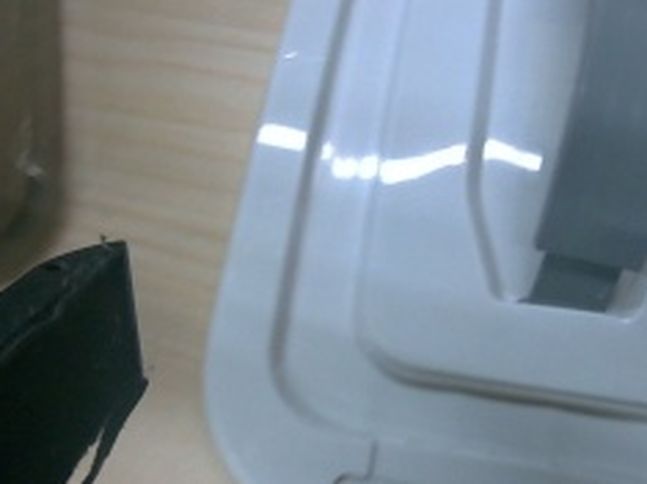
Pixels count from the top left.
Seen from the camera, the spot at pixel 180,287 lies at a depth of 17.4 cm.
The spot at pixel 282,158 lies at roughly 17.0 cm from the camera.
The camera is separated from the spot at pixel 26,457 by 6.6 cm.
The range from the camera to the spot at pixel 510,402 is 14.5 cm.
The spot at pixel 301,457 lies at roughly 14.0 cm from the camera.
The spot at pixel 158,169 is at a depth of 18.8 cm.
